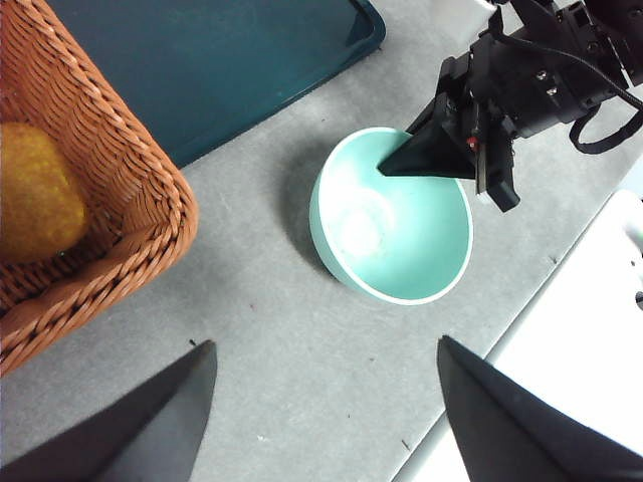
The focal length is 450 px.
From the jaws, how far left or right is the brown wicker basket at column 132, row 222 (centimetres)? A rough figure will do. 11 cm left
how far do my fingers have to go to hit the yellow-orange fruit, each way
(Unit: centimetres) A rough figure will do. 14 cm left, 1 cm up, 11 cm forward
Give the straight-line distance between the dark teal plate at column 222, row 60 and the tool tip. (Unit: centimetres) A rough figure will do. about 29 cm
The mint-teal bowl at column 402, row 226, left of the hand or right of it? right
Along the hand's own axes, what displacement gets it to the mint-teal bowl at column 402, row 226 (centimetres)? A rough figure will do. 6 cm right, 5 cm down, 24 cm forward
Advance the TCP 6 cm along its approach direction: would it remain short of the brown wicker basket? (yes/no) yes
